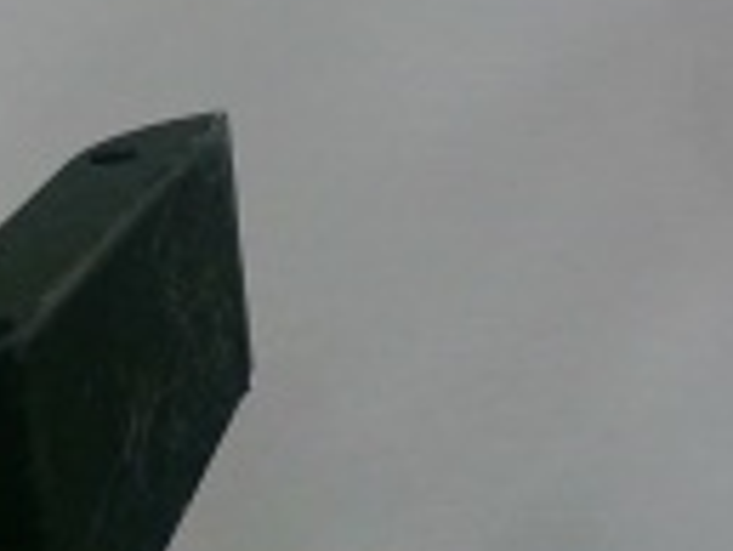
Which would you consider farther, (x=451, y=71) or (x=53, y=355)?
(x=451, y=71)

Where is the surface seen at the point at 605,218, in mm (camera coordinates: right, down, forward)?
(41, -10, 208)

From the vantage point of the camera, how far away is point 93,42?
0.232 meters

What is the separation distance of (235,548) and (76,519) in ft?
0.405

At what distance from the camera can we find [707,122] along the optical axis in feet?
0.690

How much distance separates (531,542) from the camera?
196mm

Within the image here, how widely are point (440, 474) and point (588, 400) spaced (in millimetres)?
27

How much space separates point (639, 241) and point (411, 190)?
4.0 cm

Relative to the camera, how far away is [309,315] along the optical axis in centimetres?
21.2

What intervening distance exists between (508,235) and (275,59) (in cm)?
5.3

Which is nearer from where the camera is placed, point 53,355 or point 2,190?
point 53,355

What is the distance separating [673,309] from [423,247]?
4.4 cm

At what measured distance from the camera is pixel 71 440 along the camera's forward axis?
0.082 m

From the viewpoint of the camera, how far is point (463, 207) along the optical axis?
0.698 feet

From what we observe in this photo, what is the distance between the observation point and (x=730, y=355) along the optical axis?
0.652ft

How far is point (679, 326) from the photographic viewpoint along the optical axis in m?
0.201

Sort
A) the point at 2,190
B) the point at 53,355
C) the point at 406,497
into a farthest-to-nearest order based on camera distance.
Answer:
the point at 2,190, the point at 406,497, the point at 53,355

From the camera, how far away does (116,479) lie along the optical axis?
0.290ft

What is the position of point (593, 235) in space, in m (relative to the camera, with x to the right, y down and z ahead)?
(0.039, -0.007, 0.208)

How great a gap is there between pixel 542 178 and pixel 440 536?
6.3 cm

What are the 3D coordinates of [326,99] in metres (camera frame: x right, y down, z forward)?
(-0.006, -0.031, 0.222)

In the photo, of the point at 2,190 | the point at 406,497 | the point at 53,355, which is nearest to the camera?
the point at 53,355
